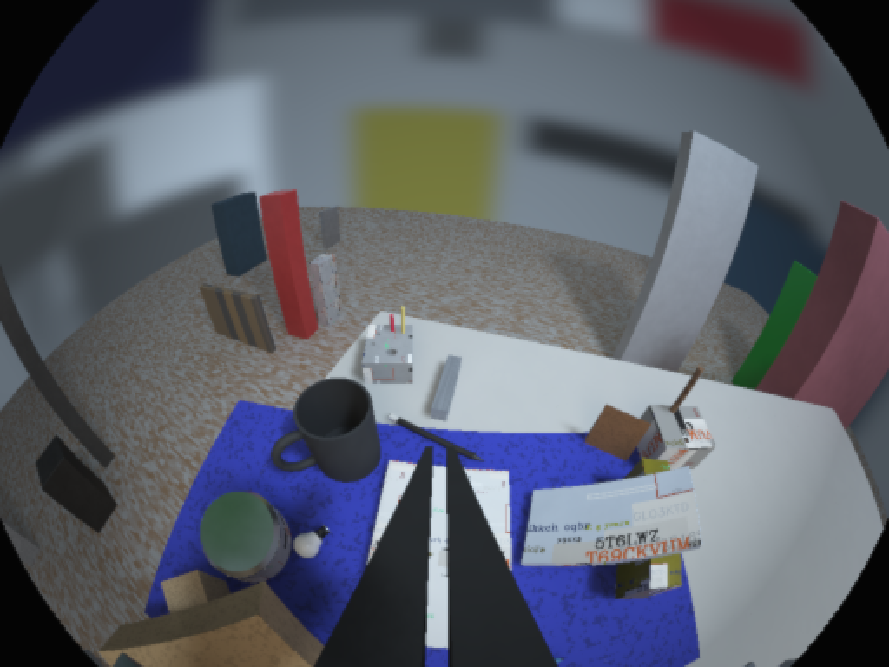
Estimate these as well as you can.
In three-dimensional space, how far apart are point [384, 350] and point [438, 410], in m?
0.106
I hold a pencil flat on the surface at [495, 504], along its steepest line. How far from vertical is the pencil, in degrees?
90
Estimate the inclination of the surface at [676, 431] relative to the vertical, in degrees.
88
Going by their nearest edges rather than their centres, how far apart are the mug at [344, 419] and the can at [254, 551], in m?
0.032
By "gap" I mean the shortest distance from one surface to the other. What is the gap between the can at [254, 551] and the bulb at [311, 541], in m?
0.006
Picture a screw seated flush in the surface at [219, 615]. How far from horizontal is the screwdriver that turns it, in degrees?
40
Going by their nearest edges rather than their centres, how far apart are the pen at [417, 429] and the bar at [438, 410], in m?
0.021
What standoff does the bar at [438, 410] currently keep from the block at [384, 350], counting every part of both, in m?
0.036
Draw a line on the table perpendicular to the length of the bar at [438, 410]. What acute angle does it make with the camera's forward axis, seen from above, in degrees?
78
